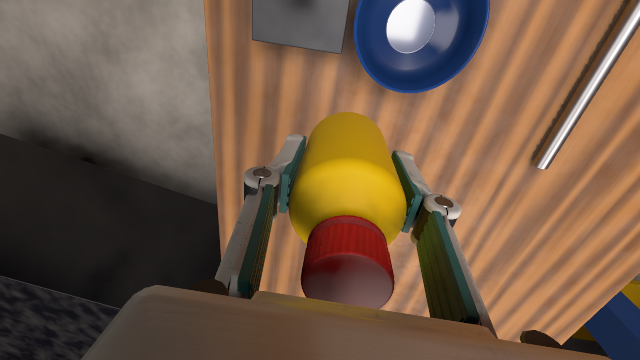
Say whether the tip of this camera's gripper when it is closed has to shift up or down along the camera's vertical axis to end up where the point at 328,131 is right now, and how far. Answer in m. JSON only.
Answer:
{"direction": "up", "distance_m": 0.023}

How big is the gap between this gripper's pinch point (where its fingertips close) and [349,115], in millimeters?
40

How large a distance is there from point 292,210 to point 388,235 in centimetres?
4.7

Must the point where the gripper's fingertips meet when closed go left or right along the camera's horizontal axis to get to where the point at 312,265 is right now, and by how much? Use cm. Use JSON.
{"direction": "left", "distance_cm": 2.0}

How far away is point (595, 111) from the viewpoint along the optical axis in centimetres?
38.8

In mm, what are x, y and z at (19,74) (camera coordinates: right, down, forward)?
(-1472, -517, 1305)

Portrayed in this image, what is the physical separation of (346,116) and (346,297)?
0.395 ft

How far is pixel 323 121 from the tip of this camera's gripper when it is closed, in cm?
4.2

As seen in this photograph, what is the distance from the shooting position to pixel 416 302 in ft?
2.047

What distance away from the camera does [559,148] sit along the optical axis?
39.8 centimetres

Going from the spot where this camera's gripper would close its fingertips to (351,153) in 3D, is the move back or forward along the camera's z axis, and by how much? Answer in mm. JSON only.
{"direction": "back", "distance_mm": 45}

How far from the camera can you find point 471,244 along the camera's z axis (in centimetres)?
52.7

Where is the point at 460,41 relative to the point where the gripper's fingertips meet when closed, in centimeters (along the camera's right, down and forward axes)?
(15.9, -16.8, 16.3)

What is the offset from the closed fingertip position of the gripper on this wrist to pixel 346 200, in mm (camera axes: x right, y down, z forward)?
(-6, 15, -57)

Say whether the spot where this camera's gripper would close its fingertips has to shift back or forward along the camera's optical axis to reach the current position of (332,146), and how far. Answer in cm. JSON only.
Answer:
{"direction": "back", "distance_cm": 3.4}

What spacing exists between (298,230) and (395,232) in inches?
1.88

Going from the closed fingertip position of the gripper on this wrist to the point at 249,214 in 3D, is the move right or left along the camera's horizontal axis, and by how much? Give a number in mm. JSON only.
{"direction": "left", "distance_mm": 46}

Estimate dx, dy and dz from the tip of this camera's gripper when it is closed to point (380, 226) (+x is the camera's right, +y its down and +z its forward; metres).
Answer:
(0.009, 0.027, -0.054)

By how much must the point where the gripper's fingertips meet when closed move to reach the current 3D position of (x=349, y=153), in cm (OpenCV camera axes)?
(-0.3, -0.6, -4.5)

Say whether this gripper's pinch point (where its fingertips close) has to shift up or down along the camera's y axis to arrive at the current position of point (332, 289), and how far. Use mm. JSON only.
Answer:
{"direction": "down", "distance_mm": 46}
